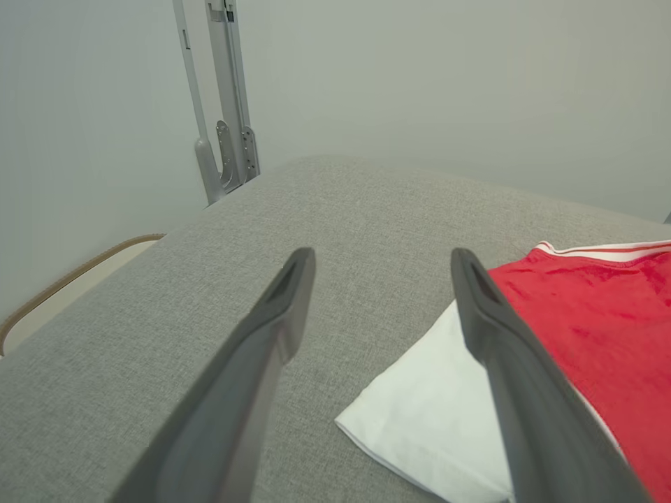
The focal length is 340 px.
Of the two, pixel (307, 177) and pixel (565, 41), the one nearest the camera is pixel (307, 177).
Pixel (629, 209) lies at roughly 61.0 cm from the camera.
When pixel (143, 124) and pixel (31, 107) are compared by distance to the camera, the closer is pixel (31, 107).
Relative to the camera, pixel (262, 221) sits at a depth of 34.2 cm.
The photo places pixel (568, 22) at a depth of 50.0 cm.
From pixel (143, 124) to pixel (568, 22) it is 75.8 cm.
